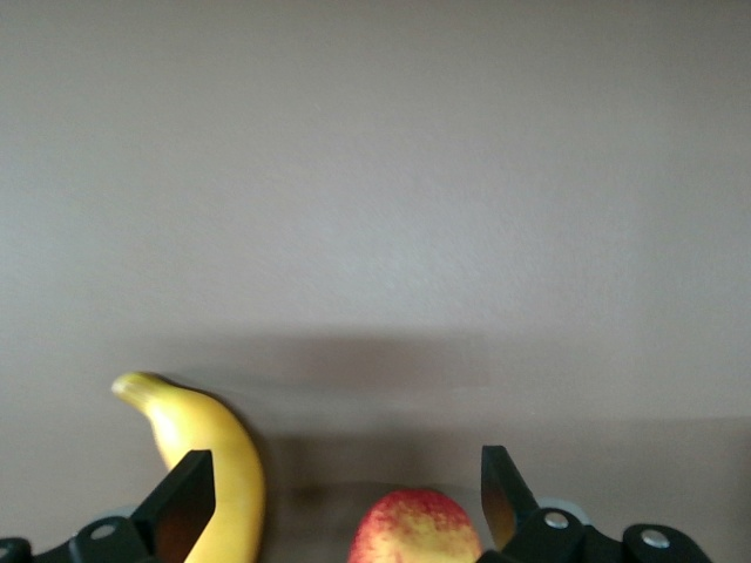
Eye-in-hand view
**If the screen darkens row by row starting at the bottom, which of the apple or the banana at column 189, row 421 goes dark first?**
the apple

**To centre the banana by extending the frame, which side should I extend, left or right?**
left

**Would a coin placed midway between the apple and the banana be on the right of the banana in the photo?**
yes

